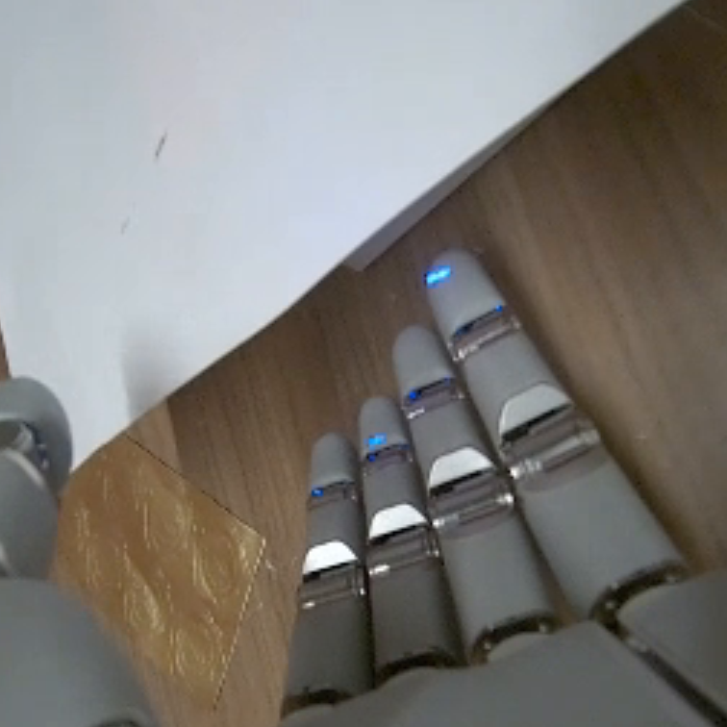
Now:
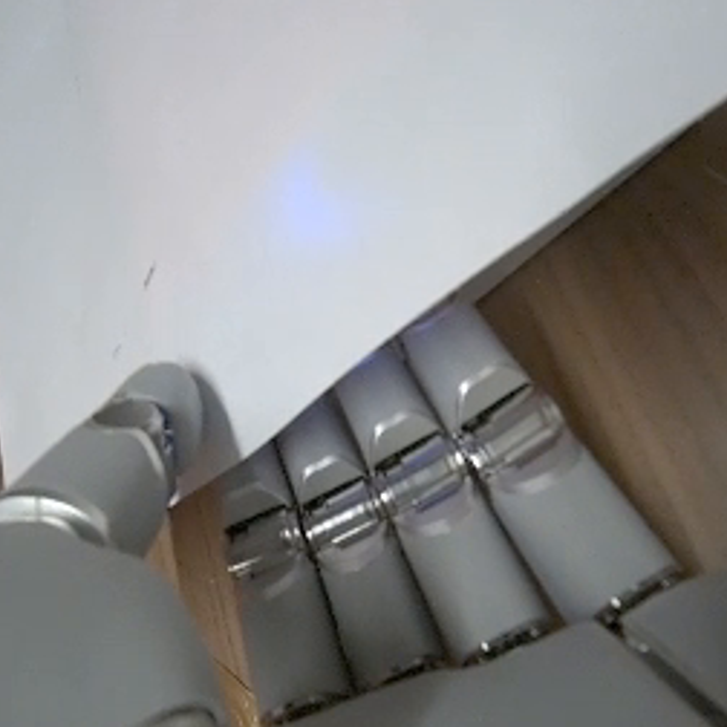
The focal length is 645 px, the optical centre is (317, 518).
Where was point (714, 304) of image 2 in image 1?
[671, 137]
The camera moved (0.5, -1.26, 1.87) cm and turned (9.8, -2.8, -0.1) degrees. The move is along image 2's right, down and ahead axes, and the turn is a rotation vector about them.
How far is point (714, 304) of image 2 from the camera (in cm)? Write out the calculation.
Match in image 1: (671, 137)
Lens distortion: small, but non-square pixels can throw off triangulation
Estimated depth ≈ 13.0 cm
